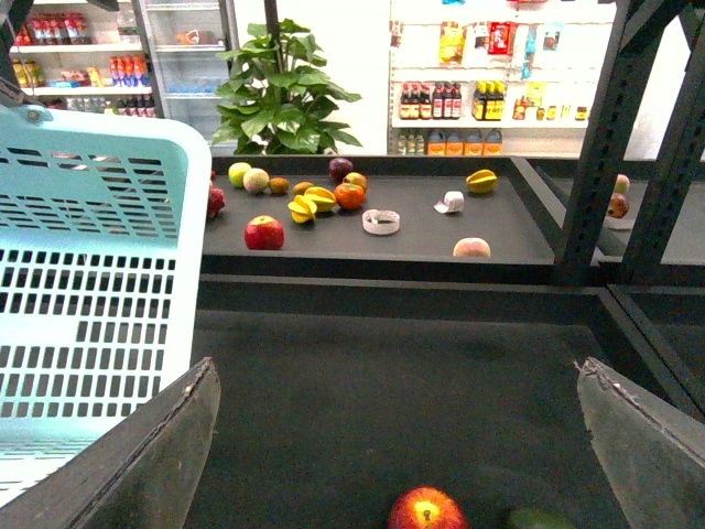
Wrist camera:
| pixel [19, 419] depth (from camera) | 0.422 m |
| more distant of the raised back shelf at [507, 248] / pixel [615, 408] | the raised back shelf at [507, 248] |
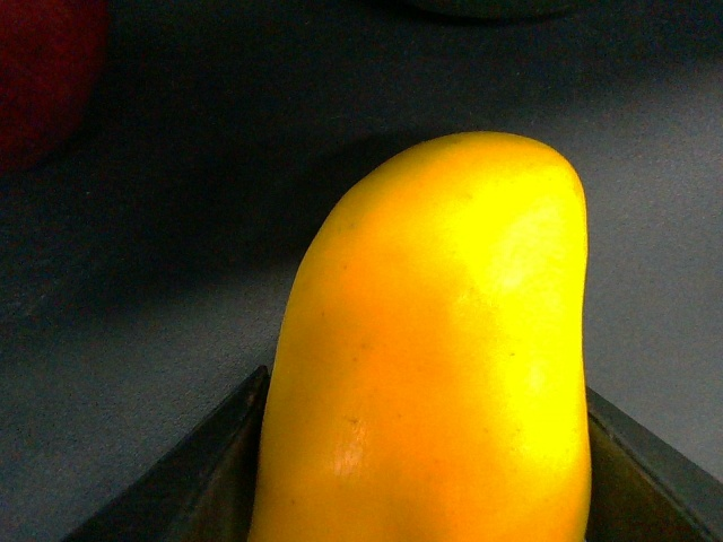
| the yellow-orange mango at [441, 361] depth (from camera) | 0.067 m |
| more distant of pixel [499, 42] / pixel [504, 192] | pixel [499, 42] |
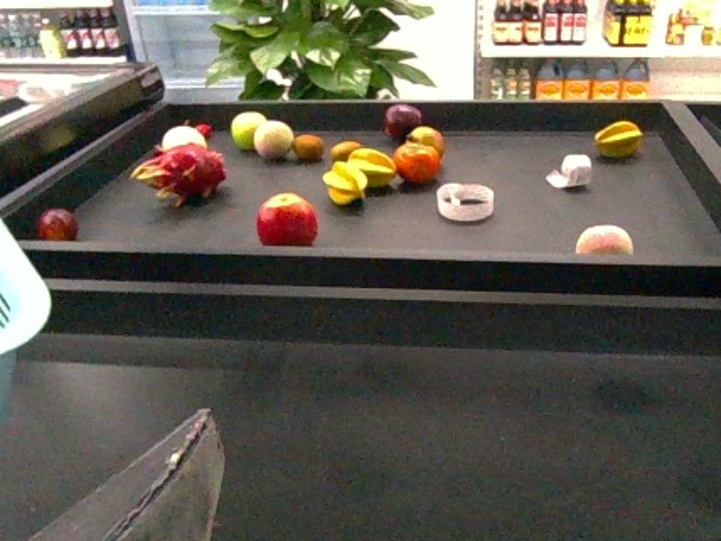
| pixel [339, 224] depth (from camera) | 1.124 m |
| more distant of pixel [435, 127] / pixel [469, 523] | pixel [435, 127] |
